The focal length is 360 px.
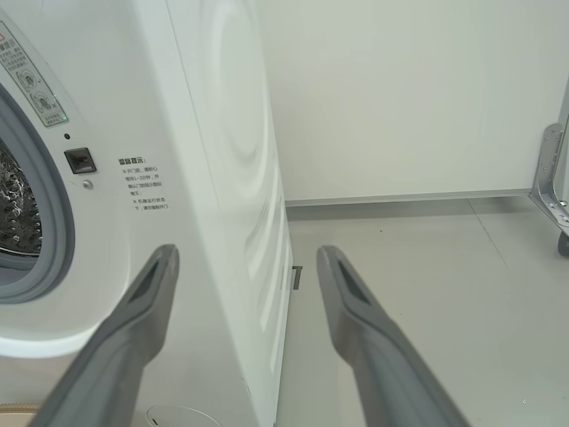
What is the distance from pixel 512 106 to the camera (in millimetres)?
857

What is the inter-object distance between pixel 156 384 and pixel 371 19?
0.79 meters

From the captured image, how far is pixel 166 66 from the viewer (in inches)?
9.65

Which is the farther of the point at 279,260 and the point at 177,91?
the point at 279,260

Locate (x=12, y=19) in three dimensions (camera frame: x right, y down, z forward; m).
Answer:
(-0.181, -0.131, 0.219)

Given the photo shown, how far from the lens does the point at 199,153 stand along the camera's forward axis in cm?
29.5

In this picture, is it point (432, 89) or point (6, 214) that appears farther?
point (432, 89)

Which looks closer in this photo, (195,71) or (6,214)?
(195,71)

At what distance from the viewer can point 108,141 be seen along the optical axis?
0.829 feet

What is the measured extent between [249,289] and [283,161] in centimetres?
57.1

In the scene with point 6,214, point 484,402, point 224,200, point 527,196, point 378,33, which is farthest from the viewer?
point 527,196

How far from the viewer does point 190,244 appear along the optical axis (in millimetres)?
295

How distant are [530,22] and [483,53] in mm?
90

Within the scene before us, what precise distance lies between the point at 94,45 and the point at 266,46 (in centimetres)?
64.8

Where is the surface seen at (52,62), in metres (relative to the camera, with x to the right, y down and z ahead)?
(-0.159, -0.104, 0.228)

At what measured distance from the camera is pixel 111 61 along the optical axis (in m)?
0.23

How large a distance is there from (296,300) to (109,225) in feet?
1.80

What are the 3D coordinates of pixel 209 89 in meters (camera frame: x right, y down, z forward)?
(-0.072, -0.117, 0.335)

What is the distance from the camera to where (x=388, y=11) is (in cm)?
77.9

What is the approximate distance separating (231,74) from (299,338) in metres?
0.50

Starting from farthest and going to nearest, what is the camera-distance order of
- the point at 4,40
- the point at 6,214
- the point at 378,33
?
the point at 378,33 → the point at 6,214 → the point at 4,40

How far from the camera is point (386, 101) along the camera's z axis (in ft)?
2.83

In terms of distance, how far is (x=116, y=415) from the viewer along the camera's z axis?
0.190ft
